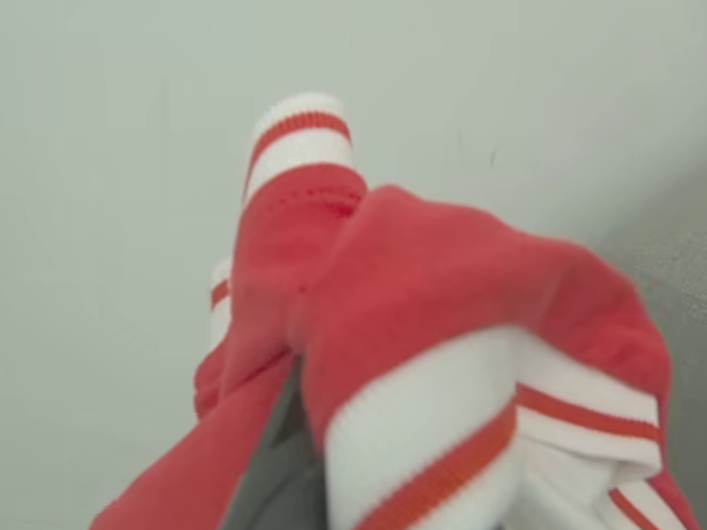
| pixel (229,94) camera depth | 20.2in. |
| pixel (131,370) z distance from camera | 21.4in. |
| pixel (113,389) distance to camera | 21.2in. |
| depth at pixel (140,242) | 20.2in. |
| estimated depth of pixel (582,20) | 25.6in. |
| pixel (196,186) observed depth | 20.5in. |
